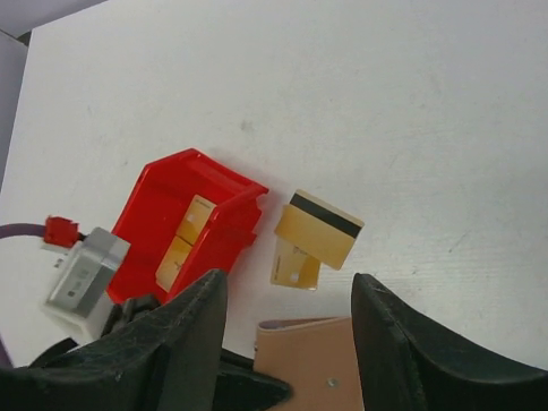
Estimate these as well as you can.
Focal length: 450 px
Can you tell how far pixel column 505, row 370 is from the camera?

0.064 metres

Please give distance of pixel column 51, row 163 from pixel column 477, row 302.

0.632 metres

Which of pixel column 477, row 302 and pixel column 250, row 51 is at the front, depth-wise?

pixel column 477, row 302

What's the range from the camera to pixel column 358, row 221?

0.430 metres

Could you estimate how far pixel column 426, row 357 is from the camera?

0.074 metres

From where this photo was taken, how far away is pixel column 490, row 69?

0.402 metres

Tell me the distance between the camera and pixel column 51, row 163.

0.702 metres

